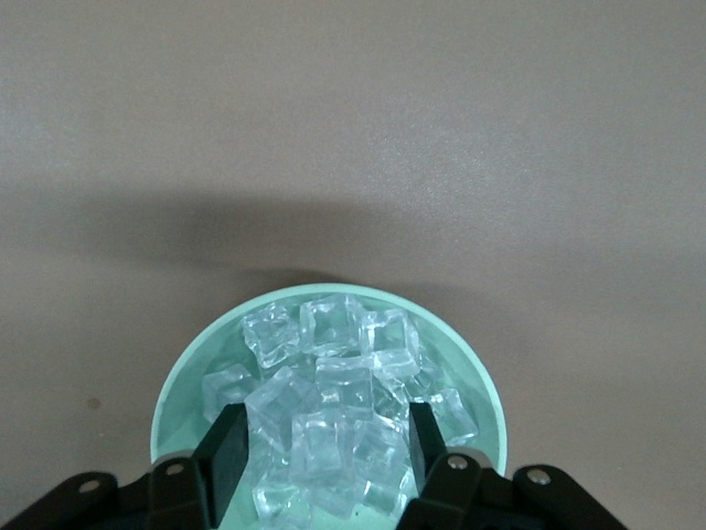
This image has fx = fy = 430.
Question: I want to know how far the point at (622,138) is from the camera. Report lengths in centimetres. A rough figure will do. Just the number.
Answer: 19

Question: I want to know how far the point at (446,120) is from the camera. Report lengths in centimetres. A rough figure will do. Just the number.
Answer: 19

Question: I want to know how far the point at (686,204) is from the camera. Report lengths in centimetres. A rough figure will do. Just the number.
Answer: 20

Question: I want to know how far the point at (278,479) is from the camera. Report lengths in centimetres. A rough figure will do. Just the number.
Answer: 18

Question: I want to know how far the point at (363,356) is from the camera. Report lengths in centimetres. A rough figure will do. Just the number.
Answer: 17

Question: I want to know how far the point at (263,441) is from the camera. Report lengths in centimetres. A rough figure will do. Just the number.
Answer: 18

